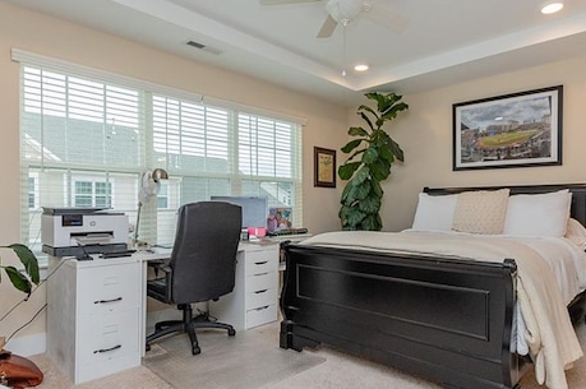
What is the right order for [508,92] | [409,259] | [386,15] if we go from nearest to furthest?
1. [409,259]
2. [386,15]
3. [508,92]

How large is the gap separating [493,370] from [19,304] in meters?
3.09

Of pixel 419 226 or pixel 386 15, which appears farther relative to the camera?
pixel 419 226

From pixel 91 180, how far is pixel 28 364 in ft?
4.62

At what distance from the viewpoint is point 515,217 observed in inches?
128

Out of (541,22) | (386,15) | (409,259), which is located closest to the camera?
(409,259)

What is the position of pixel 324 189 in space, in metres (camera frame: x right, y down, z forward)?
(0.44, -0.06, 5.09)

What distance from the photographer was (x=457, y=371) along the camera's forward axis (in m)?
1.88

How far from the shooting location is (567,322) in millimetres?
1864

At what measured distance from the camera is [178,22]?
125 inches

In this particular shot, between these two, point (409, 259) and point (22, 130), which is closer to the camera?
point (409, 259)

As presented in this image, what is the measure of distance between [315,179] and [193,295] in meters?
2.50

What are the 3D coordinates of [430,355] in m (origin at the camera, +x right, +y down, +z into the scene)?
(0.75, 0.87, 2.00)

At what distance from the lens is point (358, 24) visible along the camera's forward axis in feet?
10.9

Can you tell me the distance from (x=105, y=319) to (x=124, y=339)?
0.63 feet

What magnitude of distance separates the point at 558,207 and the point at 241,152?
308 centimetres

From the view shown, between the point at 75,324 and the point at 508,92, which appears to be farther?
the point at 508,92

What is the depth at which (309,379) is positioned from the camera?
232 cm

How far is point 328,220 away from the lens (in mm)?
5139

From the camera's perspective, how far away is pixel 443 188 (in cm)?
433

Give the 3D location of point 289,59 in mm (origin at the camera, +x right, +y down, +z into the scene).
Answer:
(-15, -1327, 3955)

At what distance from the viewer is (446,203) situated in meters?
3.82

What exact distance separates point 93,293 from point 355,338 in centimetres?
165
